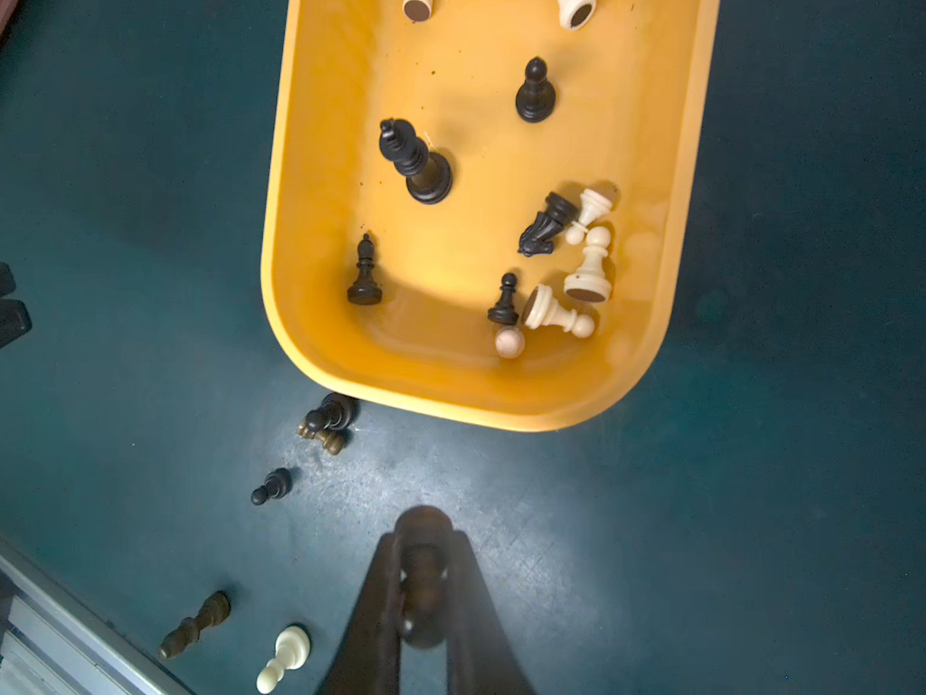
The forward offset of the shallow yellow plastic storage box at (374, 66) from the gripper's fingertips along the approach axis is 20 cm.
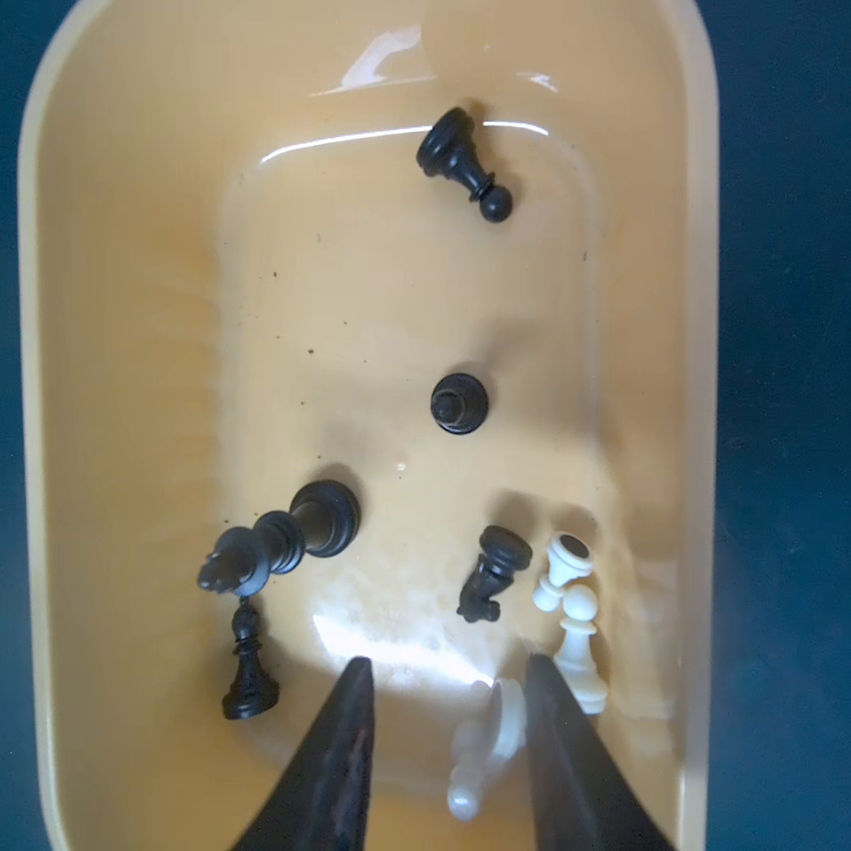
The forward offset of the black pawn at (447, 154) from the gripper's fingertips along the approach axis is 10 cm.
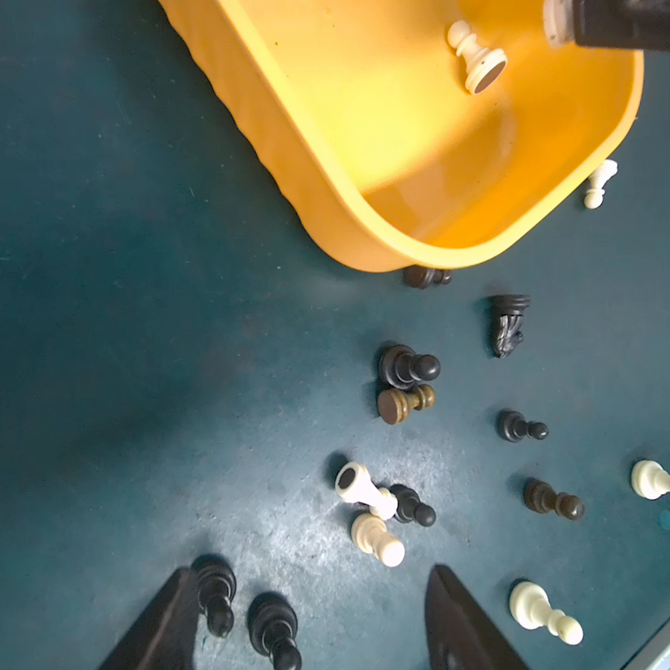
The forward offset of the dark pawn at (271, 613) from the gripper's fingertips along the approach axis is 5 cm.
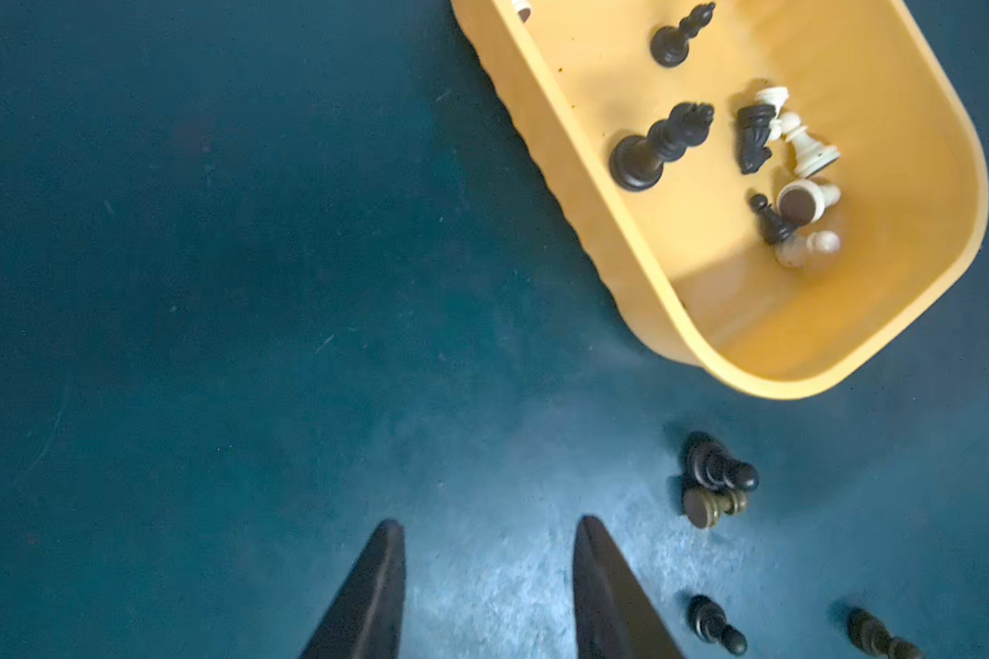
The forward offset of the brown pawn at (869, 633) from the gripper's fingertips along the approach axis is 8 cm.
